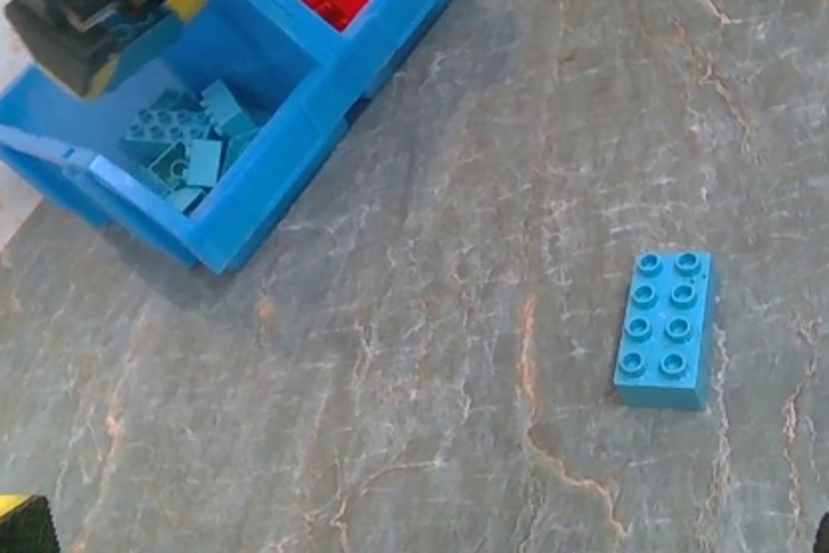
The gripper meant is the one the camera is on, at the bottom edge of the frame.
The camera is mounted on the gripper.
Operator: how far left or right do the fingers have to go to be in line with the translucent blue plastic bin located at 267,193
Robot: Estimate: 0.103 m left.
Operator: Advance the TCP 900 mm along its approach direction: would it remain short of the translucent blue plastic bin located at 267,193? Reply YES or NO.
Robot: NO
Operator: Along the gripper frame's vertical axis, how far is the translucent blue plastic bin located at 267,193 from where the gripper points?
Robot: Move 0.107 m down.
